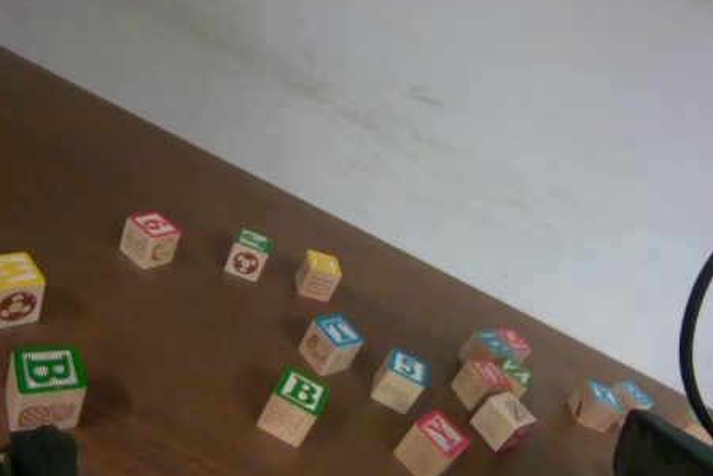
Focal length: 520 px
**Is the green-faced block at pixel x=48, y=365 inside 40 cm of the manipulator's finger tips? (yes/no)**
Yes

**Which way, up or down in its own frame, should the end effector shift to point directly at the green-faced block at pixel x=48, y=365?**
In the gripper's own frame, pointing straight at the green-faced block at pixel x=48, y=365 requires the gripper to move down.

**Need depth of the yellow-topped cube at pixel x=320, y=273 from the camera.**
That's 45.0 cm.

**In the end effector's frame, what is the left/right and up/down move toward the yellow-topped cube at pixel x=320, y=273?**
You'd move 0.8 cm to the left and 13.0 cm down.

